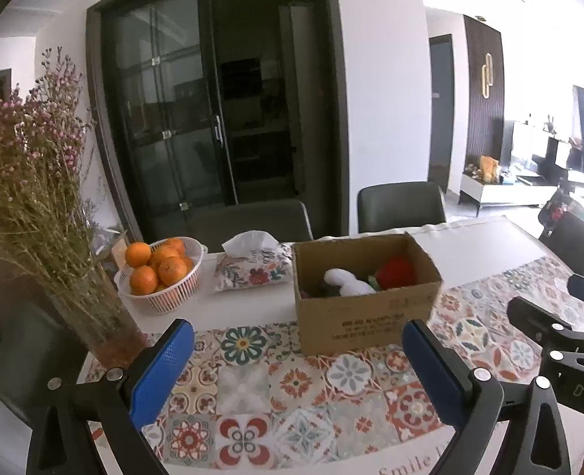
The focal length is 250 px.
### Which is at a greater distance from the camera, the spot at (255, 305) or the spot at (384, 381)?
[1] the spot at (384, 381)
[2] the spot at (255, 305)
[2] the spot at (255, 305)

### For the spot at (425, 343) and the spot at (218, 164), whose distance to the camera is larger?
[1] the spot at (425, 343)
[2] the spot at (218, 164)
[2] the spot at (218, 164)

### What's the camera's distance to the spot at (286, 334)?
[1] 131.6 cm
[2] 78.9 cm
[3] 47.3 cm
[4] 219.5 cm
[3] 47.3 cm

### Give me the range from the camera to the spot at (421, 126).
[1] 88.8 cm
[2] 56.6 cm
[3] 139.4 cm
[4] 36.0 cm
[3] 139.4 cm

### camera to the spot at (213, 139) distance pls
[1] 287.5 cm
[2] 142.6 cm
[2] 142.6 cm

